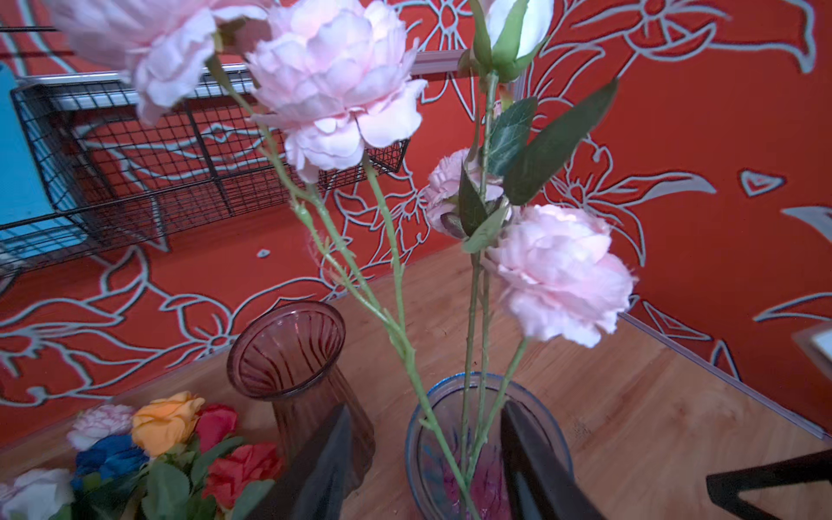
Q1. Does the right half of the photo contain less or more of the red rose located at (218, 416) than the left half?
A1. less

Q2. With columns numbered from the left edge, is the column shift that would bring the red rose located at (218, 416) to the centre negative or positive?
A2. positive

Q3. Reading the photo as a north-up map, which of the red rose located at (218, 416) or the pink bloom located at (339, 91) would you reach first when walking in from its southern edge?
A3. the red rose

